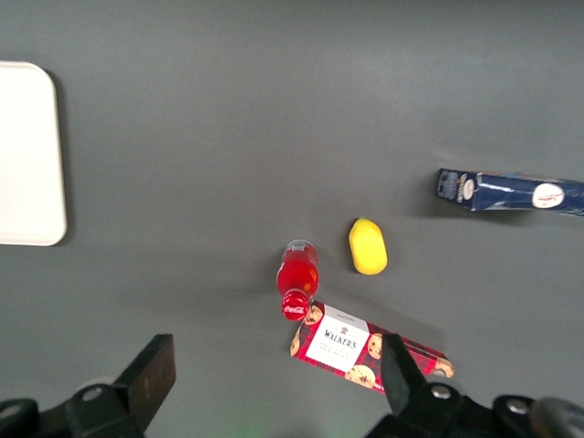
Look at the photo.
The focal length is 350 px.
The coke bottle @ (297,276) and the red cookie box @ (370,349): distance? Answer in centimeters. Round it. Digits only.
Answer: 19
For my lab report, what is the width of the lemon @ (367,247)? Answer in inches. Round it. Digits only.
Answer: 2
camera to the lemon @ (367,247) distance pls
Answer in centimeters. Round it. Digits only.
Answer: 49
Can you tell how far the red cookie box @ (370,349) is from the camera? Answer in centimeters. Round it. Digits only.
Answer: 51
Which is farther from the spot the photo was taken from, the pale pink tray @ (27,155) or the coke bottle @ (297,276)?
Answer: pale pink tray
